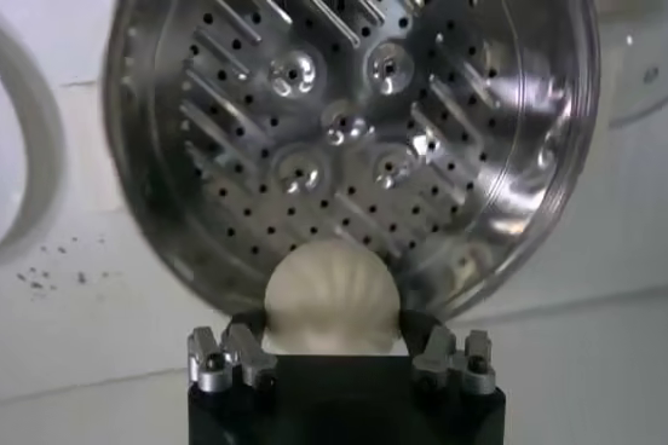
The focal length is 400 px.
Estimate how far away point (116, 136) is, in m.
0.232
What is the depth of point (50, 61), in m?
0.408
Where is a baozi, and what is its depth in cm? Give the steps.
Position in the image: (330, 293)
Edge pixels: (264, 296), (399, 296)
Size in pixels = 399 − 264 = 135 px
Actual size ≈ 8.0 cm
Distance = focal length × actual size ÷ size in pixels = 400 × 8.0 ÷ 135 = 23.7 cm
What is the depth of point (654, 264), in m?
0.561
